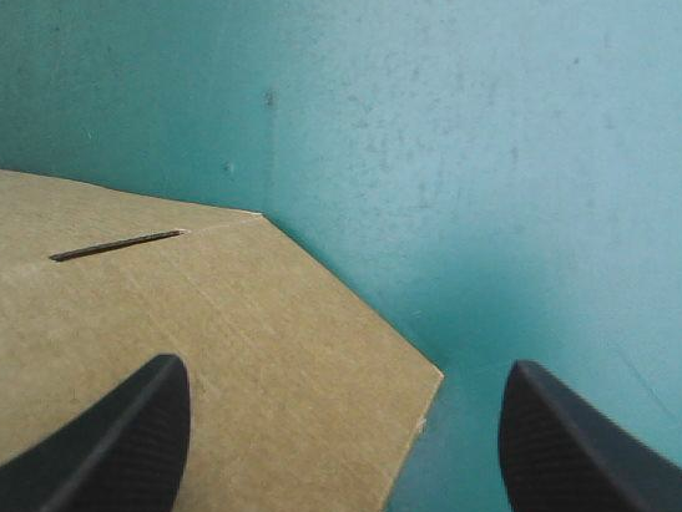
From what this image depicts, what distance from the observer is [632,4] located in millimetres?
247

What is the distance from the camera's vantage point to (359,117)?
273mm

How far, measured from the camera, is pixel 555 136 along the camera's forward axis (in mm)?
254

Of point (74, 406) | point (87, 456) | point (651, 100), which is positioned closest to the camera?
point (87, 456)

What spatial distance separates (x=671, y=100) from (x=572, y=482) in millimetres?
204

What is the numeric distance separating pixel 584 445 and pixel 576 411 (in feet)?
0.034

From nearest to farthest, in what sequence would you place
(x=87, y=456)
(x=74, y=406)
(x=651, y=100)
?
(x=87, y=456)
(x=74, y=406)
(x=651, y=100)

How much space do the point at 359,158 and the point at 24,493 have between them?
21.7cm

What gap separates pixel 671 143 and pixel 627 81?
3.0 cm

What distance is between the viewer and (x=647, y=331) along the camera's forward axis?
247mm

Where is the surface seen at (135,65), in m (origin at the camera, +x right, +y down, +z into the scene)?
(-0.099, -0.092, 0.297)

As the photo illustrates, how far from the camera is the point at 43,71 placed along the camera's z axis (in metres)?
0.308

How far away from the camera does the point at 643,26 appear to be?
246 millimetres

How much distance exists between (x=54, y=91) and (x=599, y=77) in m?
0.254

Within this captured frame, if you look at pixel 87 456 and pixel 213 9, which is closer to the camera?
pixel 87 456

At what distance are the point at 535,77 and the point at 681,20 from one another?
2.27 inches

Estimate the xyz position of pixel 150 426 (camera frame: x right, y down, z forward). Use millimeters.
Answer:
(-31, 27, 100)

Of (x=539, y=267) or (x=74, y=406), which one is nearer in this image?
(x=74, y=406)

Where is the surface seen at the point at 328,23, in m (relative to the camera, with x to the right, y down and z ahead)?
(-0.006, -0.105, 0.275)

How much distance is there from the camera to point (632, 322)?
9.76 inches

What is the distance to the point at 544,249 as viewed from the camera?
255mm

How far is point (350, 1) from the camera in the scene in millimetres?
273

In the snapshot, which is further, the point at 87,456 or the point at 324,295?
the point at 324,295
